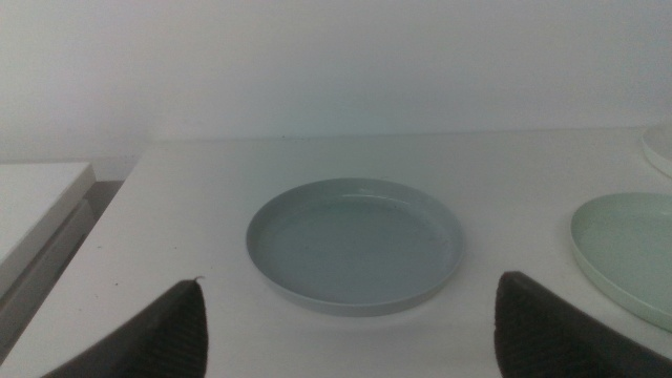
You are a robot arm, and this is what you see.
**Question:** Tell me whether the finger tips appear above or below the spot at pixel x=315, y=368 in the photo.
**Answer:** above

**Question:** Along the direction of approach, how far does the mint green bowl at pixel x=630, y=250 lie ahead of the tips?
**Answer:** 261 mm

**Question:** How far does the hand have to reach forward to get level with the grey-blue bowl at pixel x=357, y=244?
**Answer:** 273 mm

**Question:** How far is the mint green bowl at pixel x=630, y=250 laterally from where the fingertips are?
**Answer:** 247 mm to the right

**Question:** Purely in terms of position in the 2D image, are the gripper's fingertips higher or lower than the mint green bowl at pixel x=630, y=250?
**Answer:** lower

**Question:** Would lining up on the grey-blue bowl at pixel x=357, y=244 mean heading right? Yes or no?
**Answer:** yes

